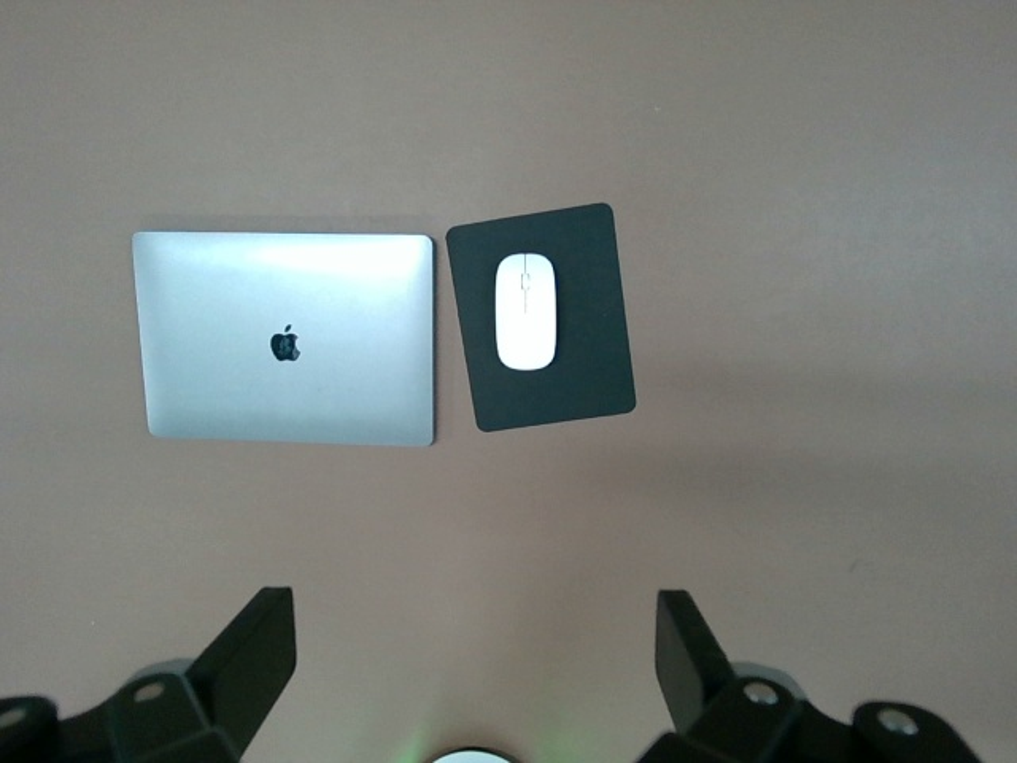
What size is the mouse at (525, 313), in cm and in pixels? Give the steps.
Physical size ≈ 11.2 cm
Endpoints: (525, 253), (525, 369)
Size in the image = 369 - 253 = 116 px
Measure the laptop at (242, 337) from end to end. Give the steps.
Physical size ≈ 30.5 cm
Endpoints: (140, 336), (432, 341)
Size in the image = √((432 - 140)² + (341 - 336)²) = 292 px
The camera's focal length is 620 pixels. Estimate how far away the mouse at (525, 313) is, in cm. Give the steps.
Distance from the camera = focal length × physical size / size in the image = 620 × 11.2 / 116 = 59.9 cm
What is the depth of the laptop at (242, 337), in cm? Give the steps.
Distance from the camera = focal length × physical size / size in the image = 620 × 30.5 / 292 = 64.8 cm
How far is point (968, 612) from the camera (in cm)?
65.0
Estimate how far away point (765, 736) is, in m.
0.09
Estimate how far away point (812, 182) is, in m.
0.58
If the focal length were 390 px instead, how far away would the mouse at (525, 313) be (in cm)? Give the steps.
Distance from the camera = focal length × physical size / size in the image = 390 × 11.2 / 116 = 37.7 cm
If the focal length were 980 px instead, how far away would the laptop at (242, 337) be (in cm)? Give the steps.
Distance from the camera = focal length × physical size / size in the image = 980 × 30.5 / 292 = 102.4 cm
